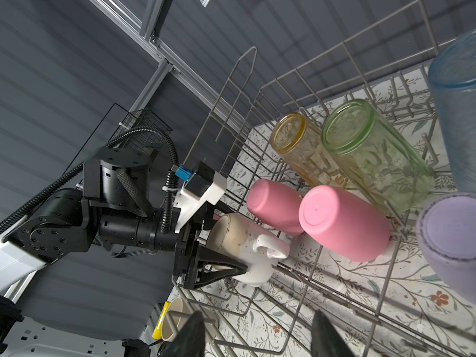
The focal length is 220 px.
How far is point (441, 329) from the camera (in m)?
0.25
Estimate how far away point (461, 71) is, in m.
0.17
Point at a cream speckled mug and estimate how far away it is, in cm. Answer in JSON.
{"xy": [243, 249], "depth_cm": 32.3}
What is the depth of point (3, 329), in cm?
36.0
